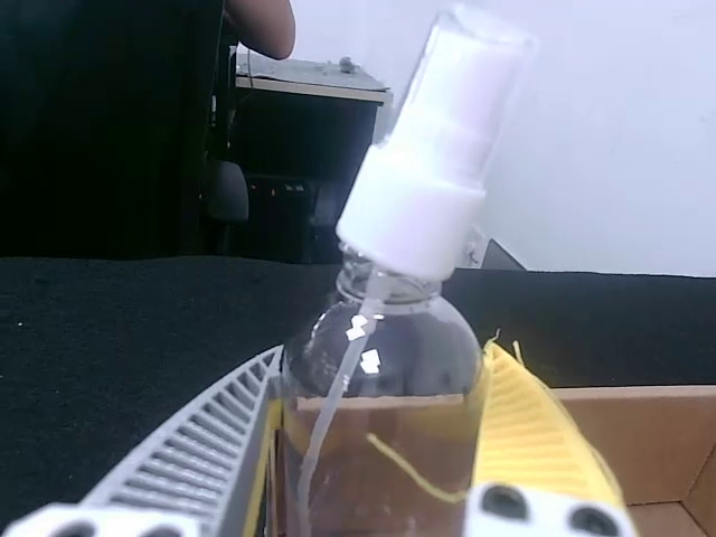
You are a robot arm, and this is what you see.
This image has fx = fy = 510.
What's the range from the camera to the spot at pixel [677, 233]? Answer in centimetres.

81.0

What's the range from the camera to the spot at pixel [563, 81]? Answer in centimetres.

106.7

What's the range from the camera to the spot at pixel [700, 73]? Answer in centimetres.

77.1

